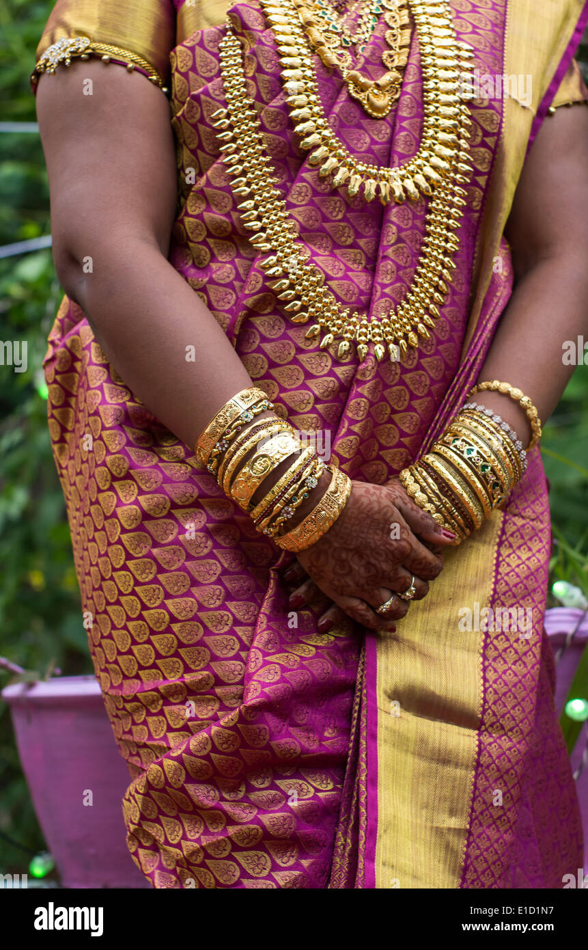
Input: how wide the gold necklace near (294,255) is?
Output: About 0.211 m across.
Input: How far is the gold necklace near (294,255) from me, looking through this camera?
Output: The depth is 0.894 m.
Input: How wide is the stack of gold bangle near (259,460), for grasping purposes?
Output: About 0.067 m.
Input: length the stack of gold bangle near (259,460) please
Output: Probably 0.118 m.
